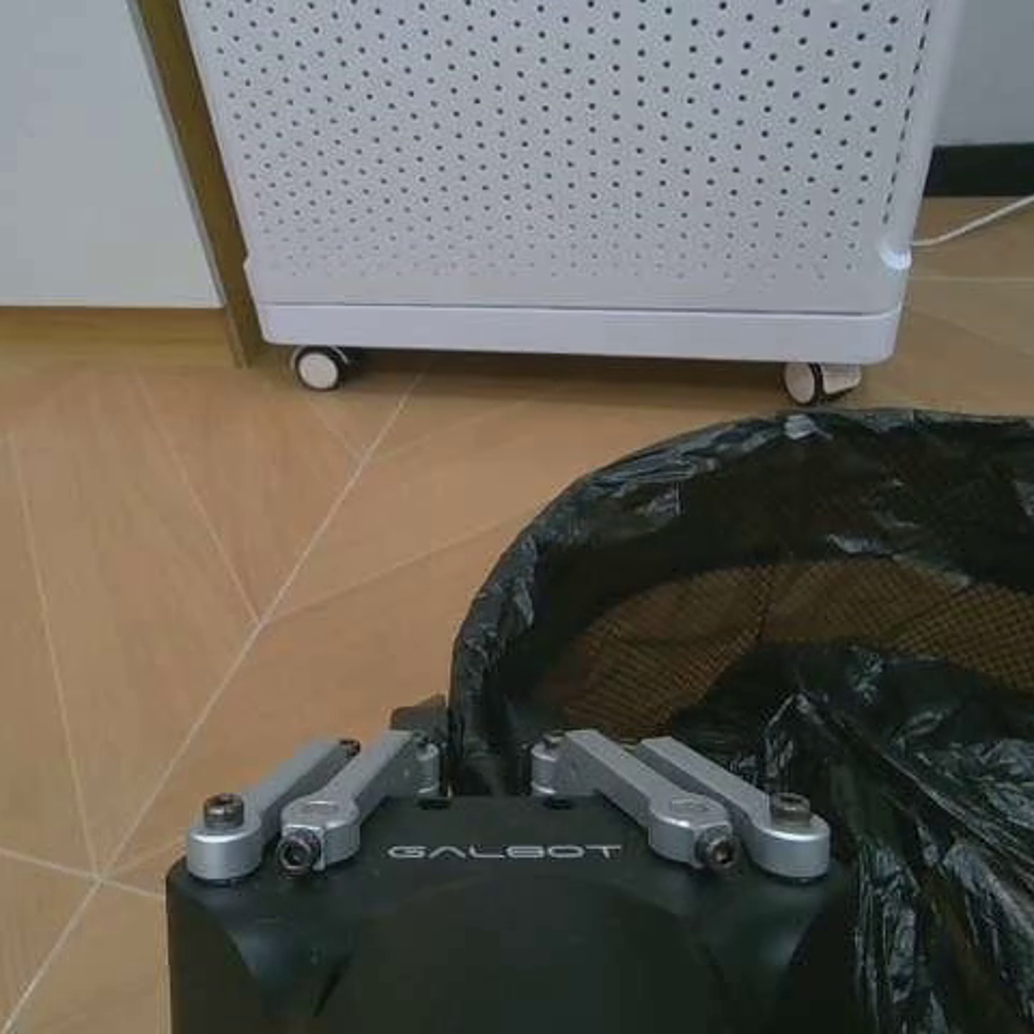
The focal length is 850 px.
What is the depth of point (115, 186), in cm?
80.3
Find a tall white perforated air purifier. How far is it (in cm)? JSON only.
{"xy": [606, 177], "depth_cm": 63.4}
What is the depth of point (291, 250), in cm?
75.7
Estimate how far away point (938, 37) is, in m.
0.525
